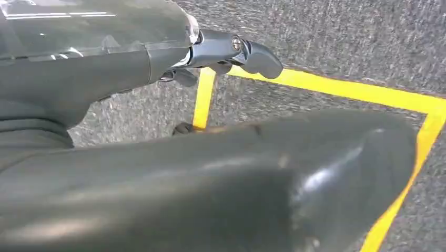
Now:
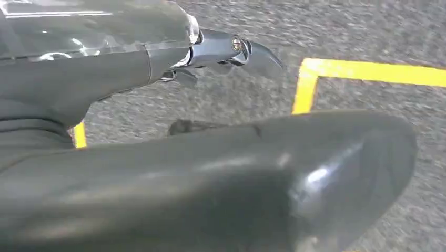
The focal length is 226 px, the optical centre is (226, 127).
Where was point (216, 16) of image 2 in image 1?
[222, 23]
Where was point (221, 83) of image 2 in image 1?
[224, 89]
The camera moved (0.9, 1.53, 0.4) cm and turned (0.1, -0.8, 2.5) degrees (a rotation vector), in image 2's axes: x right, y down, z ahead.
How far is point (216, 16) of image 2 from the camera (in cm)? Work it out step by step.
Match in image 1: (222, 23)
Lens distortion: small
Corrected for the turn = (222, 23) rotated by (-0.1, 0.8, -2.5) degrees = (221, 24)
Parallax in y = 24 - 16 = 8 px, too small to triangulate
Depth by eye ≈ 46.6 cm
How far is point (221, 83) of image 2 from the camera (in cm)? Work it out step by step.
Match in image 1: (224, 89)
Lens distortion: small
Corrected for the turn = (224, 89) rotated by (-0.1, 0.8, -2.5) degrees = (226, 89)
Parallax in y = 89 - 83 = 6 px, too small to triangulate
Depth by eye ≈ 51.6 cm
